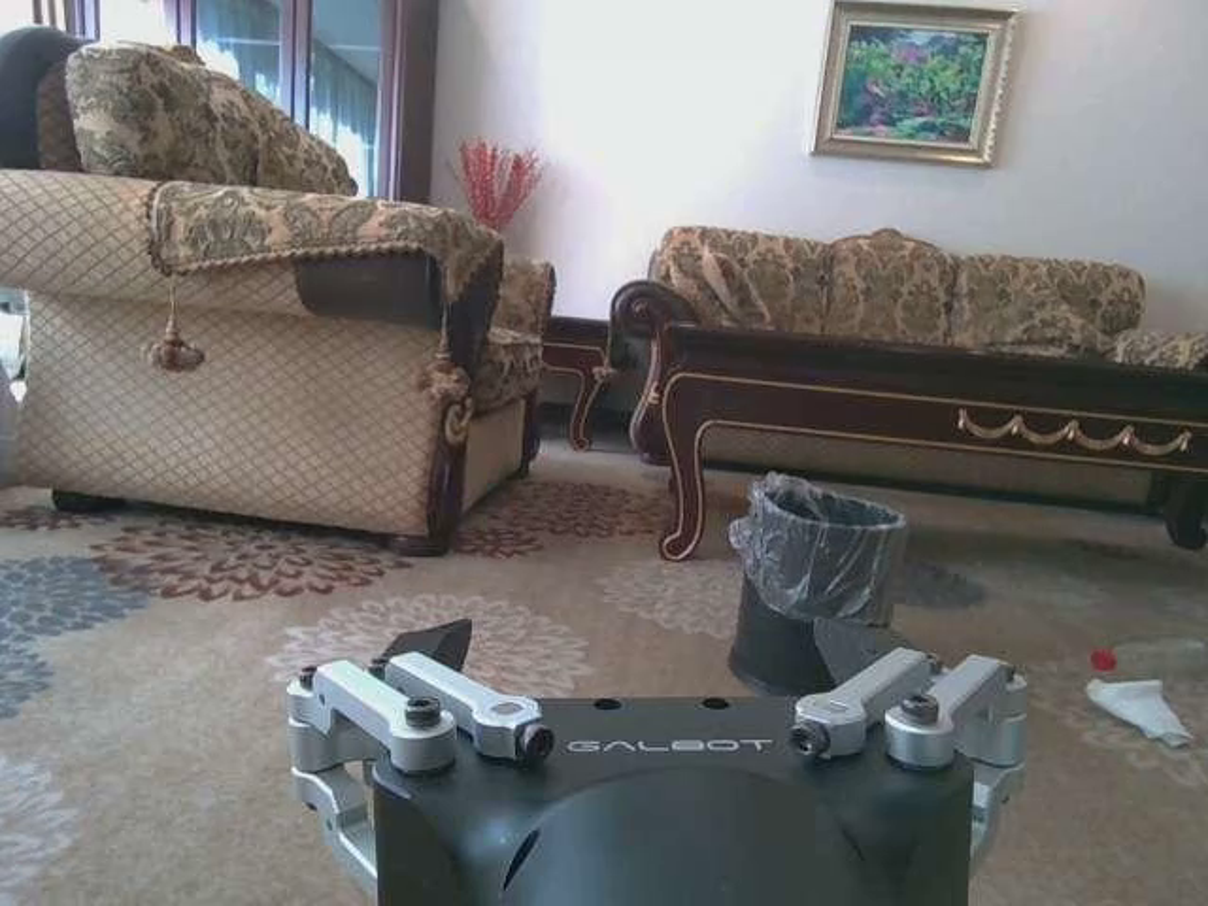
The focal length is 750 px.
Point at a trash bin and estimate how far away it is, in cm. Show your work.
Pixel: (820, 552)
Edge pixels: (744, 578), (891, 604)
Size in the image = sqrt((891 - 744)^2 + (604 - 578)^2) = 149 px
True size: about 20.0 cm
Depth = focal length * true size / size in the image = 750 * 20.0 / 149 = 100.7 cm
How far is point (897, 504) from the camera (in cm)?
245.4
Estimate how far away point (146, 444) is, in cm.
148.4
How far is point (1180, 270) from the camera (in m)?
3.35
